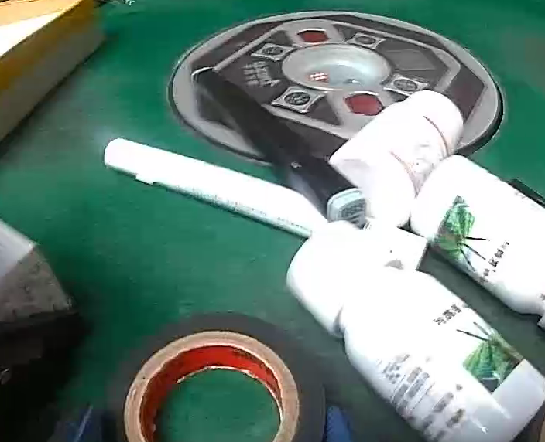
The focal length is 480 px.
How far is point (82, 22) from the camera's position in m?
0.29

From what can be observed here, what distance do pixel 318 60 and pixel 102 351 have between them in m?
0.21

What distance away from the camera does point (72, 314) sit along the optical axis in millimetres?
140

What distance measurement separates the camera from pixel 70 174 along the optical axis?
213 millimetres

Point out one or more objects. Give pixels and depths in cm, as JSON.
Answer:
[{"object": "white pen", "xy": [208, 188], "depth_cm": 18.5}, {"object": "red core", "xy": [216, 416], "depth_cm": 12.9}]

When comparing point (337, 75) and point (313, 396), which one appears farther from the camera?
point (337, 75)

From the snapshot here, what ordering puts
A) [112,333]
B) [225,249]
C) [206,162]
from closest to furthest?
[112,333]
[225,249]
[206,162]

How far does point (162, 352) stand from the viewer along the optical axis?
0.425 ft

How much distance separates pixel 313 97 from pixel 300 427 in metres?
0.18

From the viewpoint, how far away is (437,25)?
31.9 centimetres

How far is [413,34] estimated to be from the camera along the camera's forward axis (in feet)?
1.00

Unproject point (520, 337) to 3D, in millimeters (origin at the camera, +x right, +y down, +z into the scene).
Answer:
(85, 36, 142)

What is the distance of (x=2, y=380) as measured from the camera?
10.8 centimetres

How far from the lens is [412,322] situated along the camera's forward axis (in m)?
0.12

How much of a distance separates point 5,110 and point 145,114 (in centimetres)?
8.2

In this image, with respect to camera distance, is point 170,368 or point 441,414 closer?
point 441,414

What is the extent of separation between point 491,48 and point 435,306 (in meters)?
0.25

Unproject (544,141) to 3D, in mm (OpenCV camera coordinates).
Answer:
(143, -45, 218)
